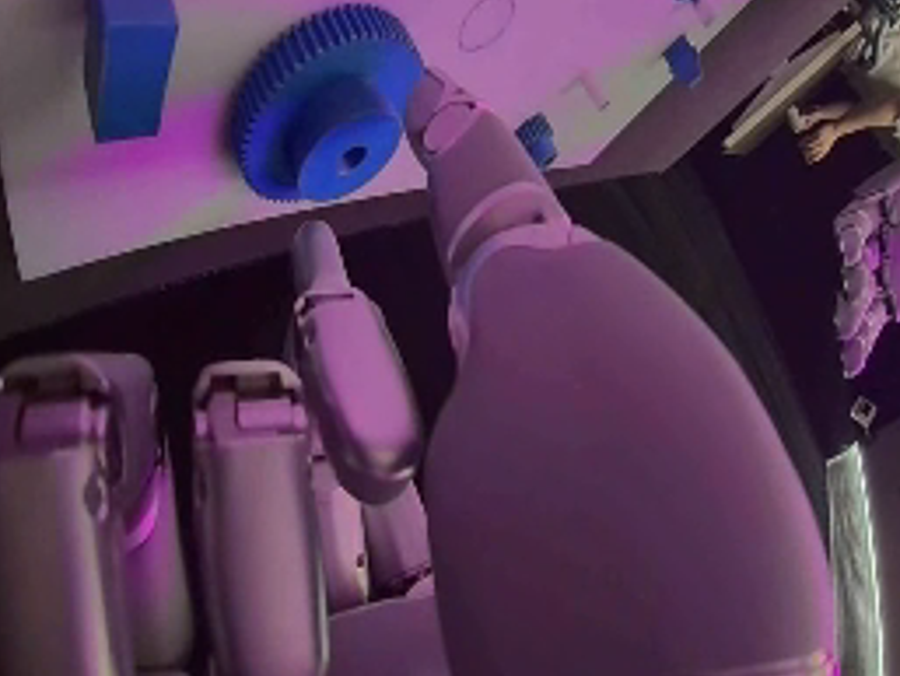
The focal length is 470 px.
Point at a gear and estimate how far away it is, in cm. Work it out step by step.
Position in the image: (323, 110)
Opposite edges: (248, 185), (404, 29)
Apparent size = sqrt((404 - 248)^2 + (185 - 29)^2) = 221 px
True size: about 5.8 cm
Depth = focal length * true size / apparent size = 470 * 5.8 / 221 = 12.3 cm
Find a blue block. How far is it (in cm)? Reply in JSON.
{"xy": [127, 36], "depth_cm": 6.1}
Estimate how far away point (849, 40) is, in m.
1.088
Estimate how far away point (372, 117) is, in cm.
12.7
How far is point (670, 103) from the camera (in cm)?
40.8
